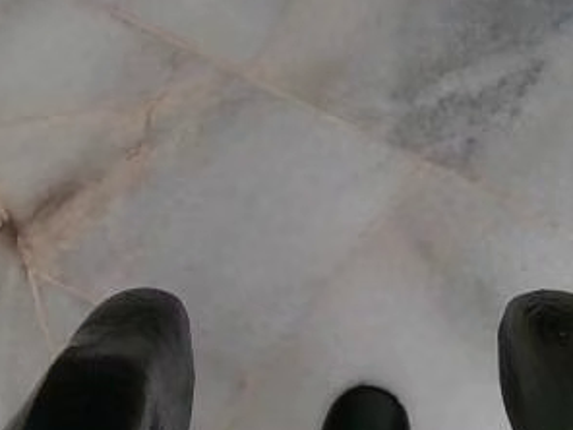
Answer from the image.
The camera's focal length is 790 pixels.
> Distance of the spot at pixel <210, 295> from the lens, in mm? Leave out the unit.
668
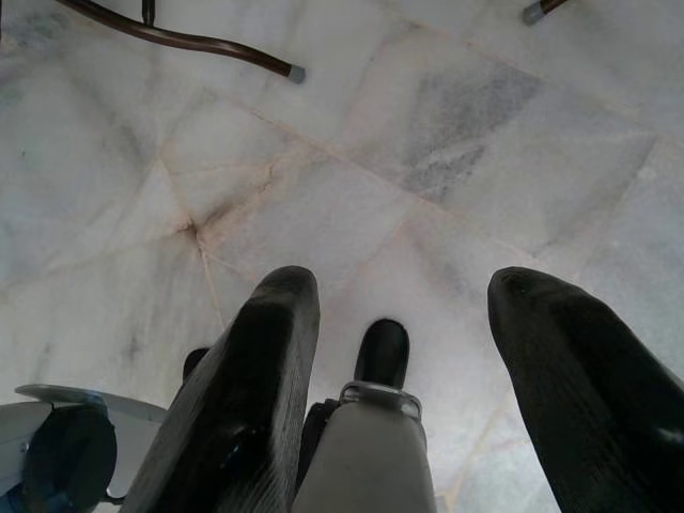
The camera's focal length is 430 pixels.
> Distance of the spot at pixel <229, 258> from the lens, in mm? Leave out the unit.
697
